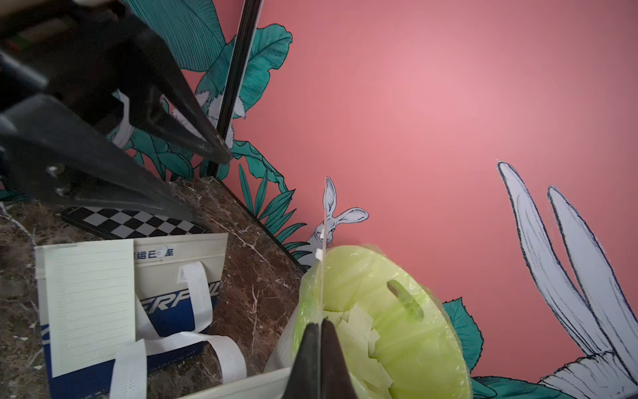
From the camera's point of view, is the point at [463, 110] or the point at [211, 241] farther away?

The point at [463, 110]

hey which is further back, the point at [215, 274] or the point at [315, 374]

The point at [215, 274]

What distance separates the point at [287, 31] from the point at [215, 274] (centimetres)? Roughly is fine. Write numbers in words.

Sixty-five centimetres

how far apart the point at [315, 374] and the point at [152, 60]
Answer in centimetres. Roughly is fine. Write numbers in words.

Seventeen centimetres

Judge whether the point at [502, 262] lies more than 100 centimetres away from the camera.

No

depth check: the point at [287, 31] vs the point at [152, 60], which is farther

The point at [287, 31]

